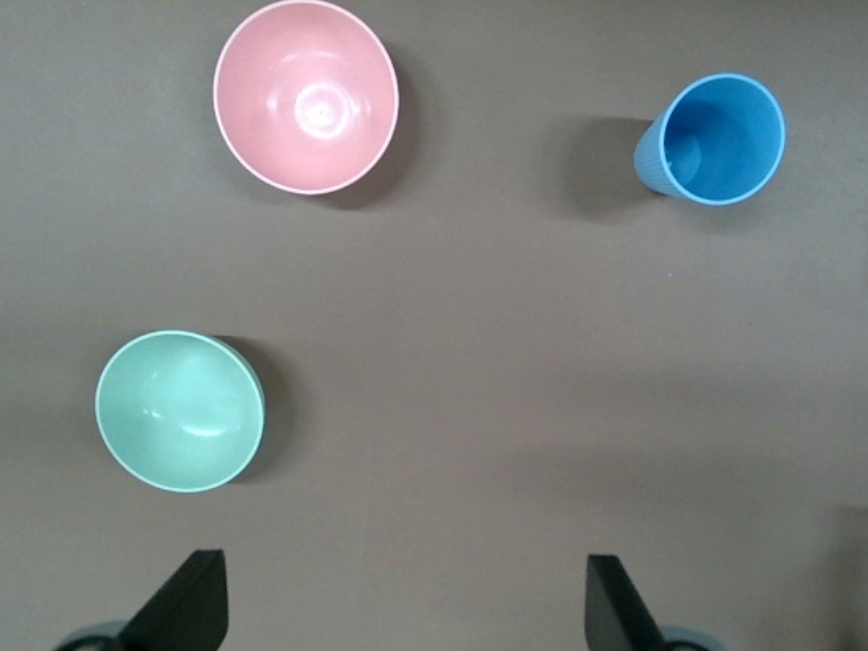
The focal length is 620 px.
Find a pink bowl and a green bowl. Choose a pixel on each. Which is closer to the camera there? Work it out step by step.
Pink bowl: at (306, 89), depth: about 47.9 cm
Green bowl: at (179, 396), depth: about 53.6 cm
Comparison: 47.9 < 53.6
Closer to the camera: pink bowl
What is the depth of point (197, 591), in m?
0.133
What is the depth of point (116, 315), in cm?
52.8
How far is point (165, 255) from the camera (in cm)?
51.8
